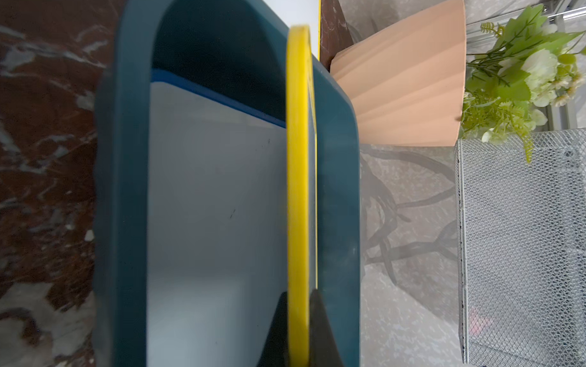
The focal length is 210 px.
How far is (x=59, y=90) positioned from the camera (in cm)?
9.5

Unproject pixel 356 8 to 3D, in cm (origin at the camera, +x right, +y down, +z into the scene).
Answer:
(14.1, -36.3, 46.8)

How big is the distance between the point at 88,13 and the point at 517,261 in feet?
2.025

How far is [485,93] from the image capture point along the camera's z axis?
1.018 ft

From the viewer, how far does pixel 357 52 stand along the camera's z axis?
13.18 inches

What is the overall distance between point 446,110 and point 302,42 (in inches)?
11.85

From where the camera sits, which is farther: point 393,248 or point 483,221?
point 393,248

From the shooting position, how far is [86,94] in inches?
4.04

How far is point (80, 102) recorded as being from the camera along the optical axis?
0.330 feet

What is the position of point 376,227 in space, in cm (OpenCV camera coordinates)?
(21.1, 10.3, 54.2)

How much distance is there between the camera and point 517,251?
0.388m

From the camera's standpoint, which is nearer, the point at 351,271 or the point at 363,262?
the point at 351,271

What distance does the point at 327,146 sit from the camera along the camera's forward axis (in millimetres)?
275

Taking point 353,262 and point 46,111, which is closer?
point 46,111

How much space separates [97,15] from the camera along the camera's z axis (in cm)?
10.5

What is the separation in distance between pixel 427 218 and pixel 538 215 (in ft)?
0.568

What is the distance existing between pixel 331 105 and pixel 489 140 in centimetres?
31.3
